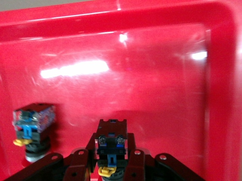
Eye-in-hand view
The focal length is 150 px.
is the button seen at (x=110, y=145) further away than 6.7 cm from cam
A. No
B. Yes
B. Yes

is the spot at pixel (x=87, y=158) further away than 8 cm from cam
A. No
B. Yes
B. Yes

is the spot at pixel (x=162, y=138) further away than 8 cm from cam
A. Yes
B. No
A. Yes

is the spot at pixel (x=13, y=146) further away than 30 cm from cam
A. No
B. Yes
A. No

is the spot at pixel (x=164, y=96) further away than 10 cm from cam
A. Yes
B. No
A. Yes

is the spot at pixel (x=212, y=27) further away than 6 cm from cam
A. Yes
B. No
A. Yes

